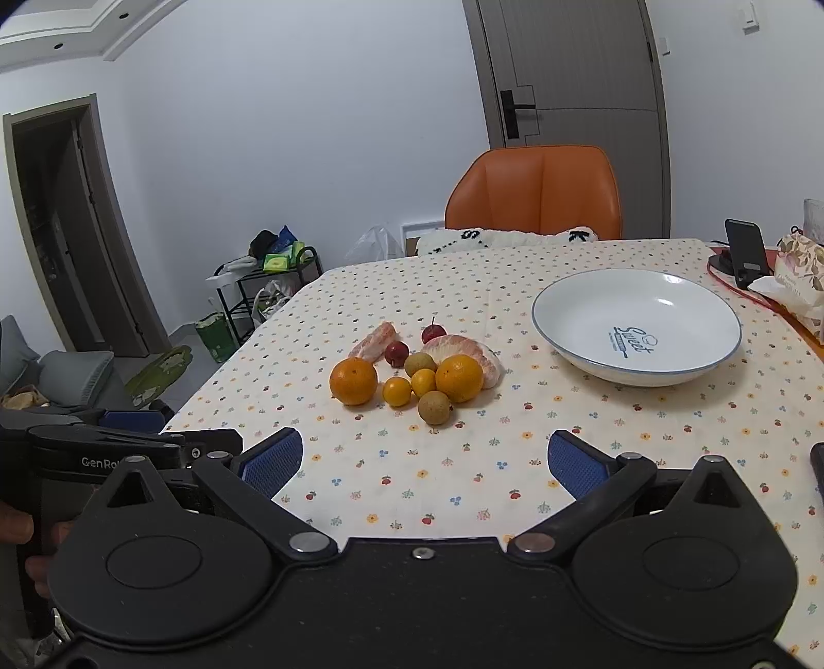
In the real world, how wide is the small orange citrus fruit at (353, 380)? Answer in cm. 4.2cm
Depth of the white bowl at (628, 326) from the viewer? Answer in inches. 14.0in
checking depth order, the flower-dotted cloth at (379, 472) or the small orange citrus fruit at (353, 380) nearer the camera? The flower-dotted cloth
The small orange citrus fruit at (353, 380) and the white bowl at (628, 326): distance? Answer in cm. 27.5cm
